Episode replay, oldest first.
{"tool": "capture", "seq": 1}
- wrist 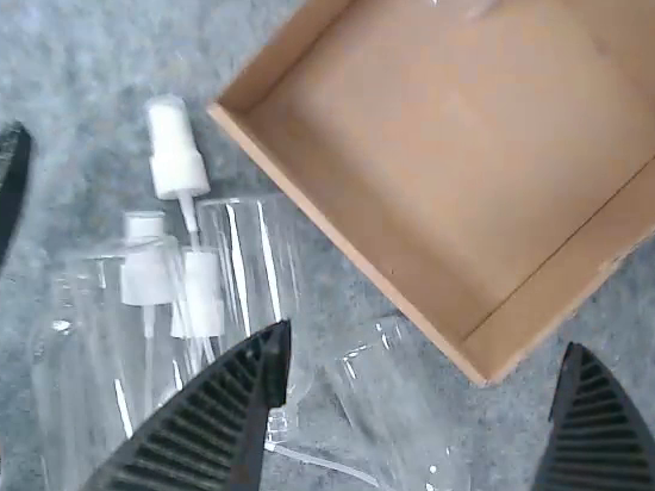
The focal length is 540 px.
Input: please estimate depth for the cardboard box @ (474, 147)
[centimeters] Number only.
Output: 26.3
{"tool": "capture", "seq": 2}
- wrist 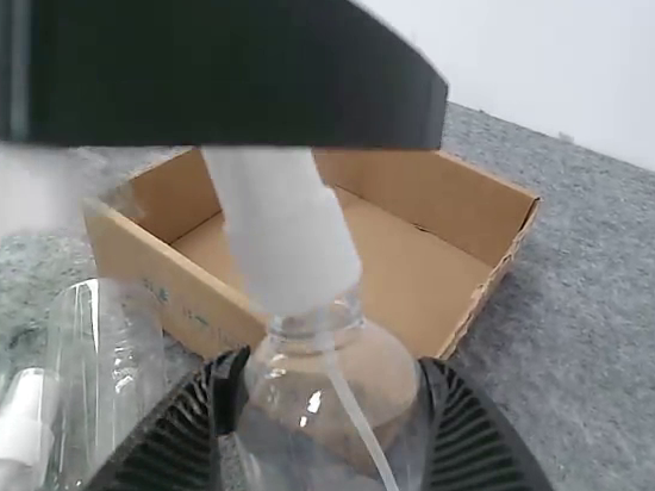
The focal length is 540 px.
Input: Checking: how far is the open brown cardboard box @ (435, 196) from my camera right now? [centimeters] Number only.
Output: 30.3
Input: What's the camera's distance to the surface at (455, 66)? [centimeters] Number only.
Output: 44.4
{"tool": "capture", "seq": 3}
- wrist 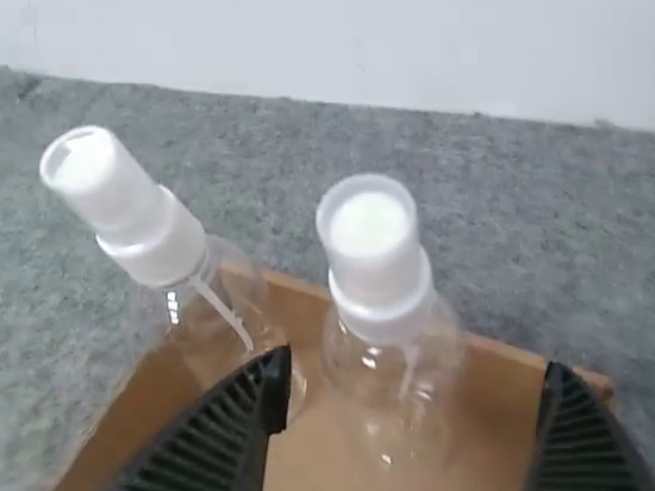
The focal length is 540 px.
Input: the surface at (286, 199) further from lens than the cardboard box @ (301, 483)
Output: Yes.
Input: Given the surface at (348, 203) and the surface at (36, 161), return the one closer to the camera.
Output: surface at (348, 203)
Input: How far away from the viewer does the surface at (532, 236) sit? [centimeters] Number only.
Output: 26.7
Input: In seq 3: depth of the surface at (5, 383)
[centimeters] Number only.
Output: 26.3
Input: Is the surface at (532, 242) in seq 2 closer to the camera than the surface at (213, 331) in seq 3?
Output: No.
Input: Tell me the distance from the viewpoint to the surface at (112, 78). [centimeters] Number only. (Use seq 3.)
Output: 40.1
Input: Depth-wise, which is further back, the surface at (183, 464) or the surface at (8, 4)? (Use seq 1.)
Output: surface at (8, 4)
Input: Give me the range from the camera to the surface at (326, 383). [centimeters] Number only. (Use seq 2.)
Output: 10.2
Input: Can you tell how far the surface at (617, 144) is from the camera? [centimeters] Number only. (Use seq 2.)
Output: 41.9
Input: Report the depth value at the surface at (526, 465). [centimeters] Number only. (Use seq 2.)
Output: 8.4
